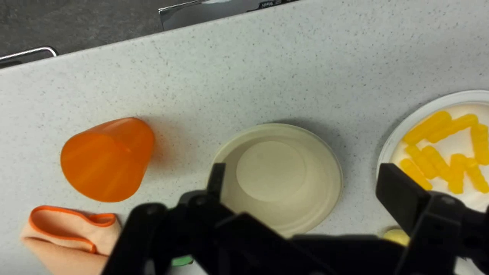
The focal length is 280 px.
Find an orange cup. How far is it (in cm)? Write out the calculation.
Pixel: (106, 153)
Endpoints: (97, 126), (127, 198)
Apparent size = √((127 - 97)² + (198 - 126)²) = 78 px
True size ≈ 7.6 cm
Distance from the camera = focal length × true size / apparent size = 280 × 7.6 / 78 = 27.3 cm
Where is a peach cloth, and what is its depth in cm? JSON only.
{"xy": [70, 238], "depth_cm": 38.9}
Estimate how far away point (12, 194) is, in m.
0.381
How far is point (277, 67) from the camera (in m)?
0.307
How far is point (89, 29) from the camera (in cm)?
115.2
